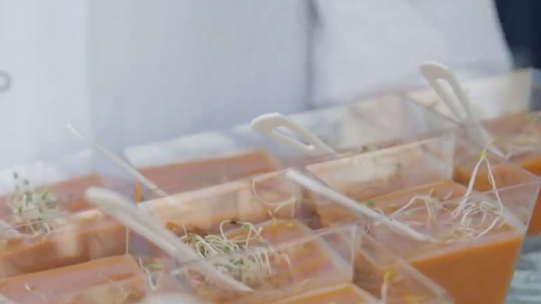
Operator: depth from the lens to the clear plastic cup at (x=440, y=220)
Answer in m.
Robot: The clear plastic cup at (x=440, y=220) sits 0.327 metres from the camera.
